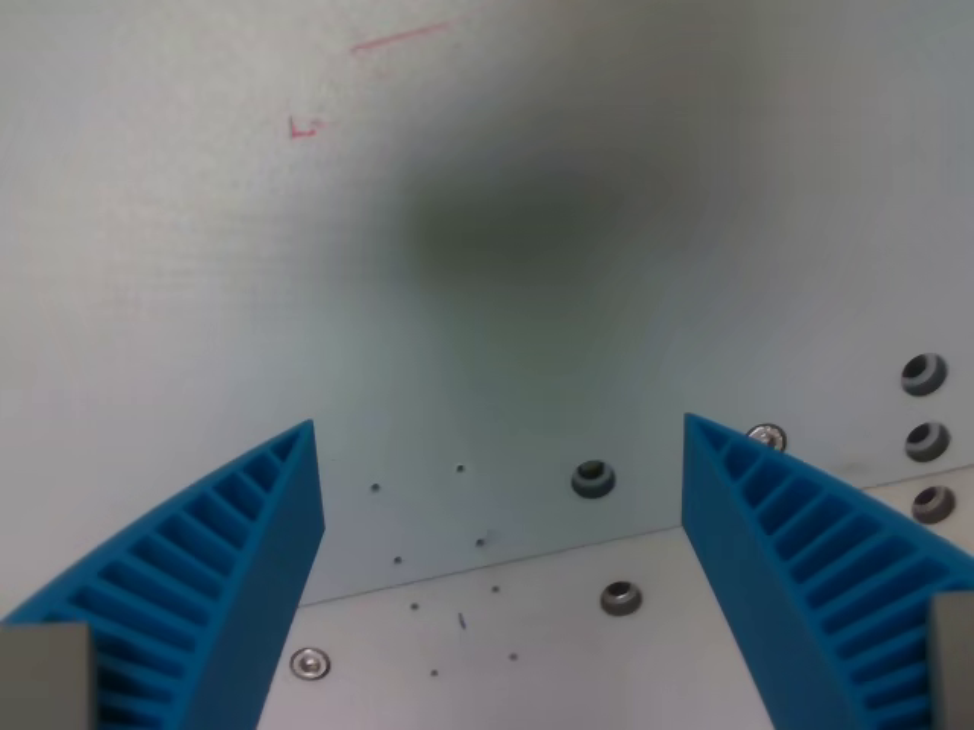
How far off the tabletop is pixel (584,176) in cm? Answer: 0.0 cm
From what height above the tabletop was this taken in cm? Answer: 33.7 cm
